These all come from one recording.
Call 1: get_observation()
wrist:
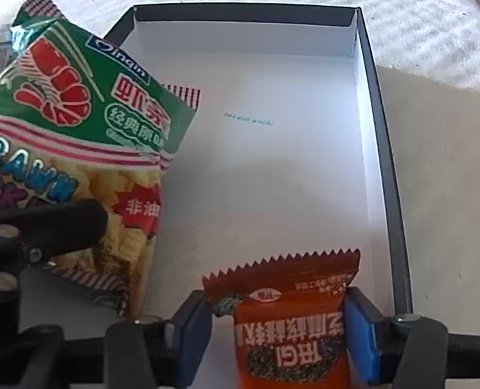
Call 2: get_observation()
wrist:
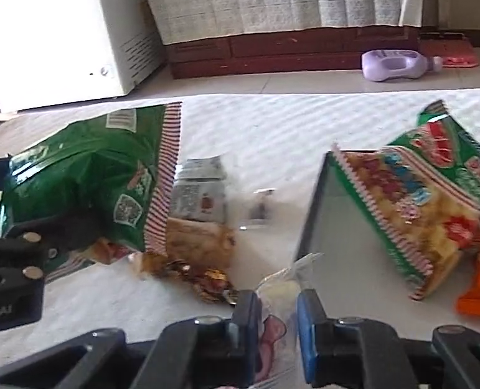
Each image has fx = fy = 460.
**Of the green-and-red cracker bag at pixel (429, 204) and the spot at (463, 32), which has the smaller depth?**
green-and-red cracker bag at pixel (429, 204)

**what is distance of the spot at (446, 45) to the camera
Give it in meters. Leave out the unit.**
1.833

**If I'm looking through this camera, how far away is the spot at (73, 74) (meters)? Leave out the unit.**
2.018

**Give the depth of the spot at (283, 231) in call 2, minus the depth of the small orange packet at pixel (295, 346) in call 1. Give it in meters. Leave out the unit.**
0.243

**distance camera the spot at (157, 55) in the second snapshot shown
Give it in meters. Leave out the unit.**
2.202

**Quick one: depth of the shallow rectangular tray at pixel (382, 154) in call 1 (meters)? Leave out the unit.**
0.199

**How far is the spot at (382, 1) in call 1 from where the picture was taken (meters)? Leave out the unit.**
0.410

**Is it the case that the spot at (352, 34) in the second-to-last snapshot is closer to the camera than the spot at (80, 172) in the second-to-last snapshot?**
No.

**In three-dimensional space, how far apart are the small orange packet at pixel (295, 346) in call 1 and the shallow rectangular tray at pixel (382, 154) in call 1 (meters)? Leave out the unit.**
0.111

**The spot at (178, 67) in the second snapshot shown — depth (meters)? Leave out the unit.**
2.118

